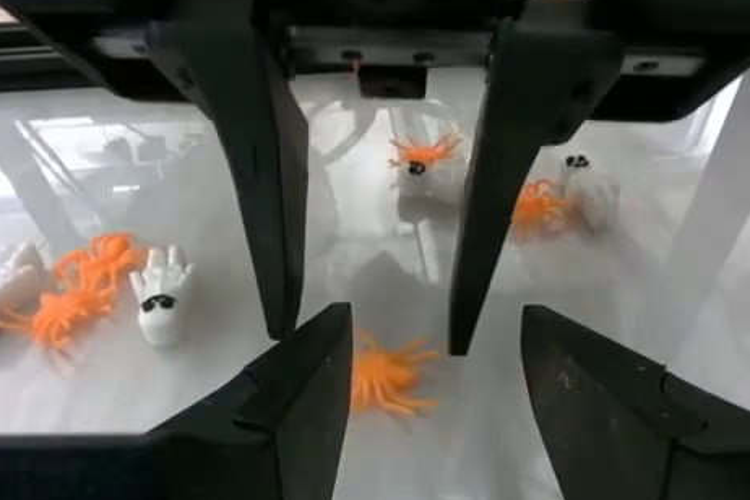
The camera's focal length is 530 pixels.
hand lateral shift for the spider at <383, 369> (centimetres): left 1.2
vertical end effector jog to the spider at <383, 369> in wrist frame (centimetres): down 2.6
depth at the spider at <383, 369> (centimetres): 14.0
